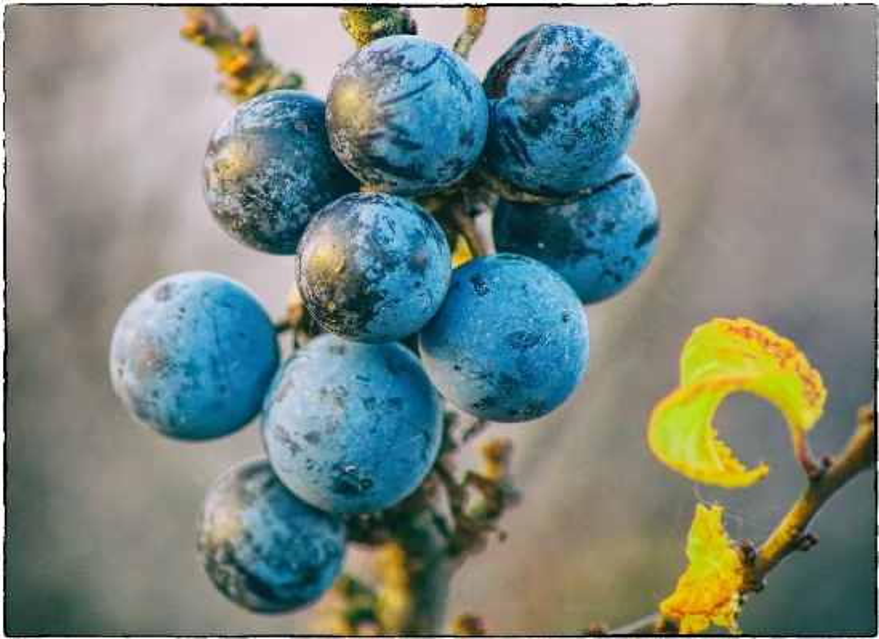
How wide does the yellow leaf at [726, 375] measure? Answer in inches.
0.5 in
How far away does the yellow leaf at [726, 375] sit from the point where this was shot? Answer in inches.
3.2 in
